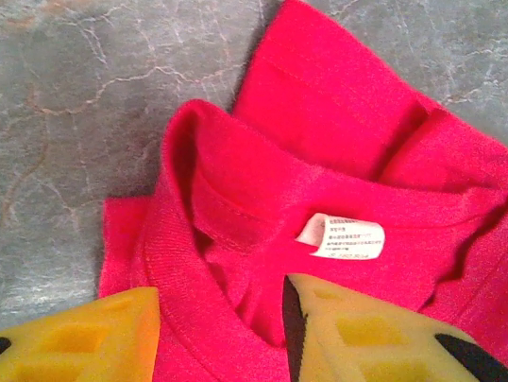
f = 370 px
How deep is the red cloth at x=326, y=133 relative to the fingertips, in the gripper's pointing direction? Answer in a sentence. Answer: For the fingertips to be even with the red cloth, the arm must advance 6.5 cm.
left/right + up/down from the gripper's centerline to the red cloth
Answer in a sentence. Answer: The lateral and vertical move bringing the gripper in line with the red cloth is 4.1 cm right and 1.7 cm up.
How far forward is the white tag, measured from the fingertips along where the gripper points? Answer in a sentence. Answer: To be level with the white tag, the gripper must still advance 3.5 cm.
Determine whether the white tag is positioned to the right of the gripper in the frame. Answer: yes
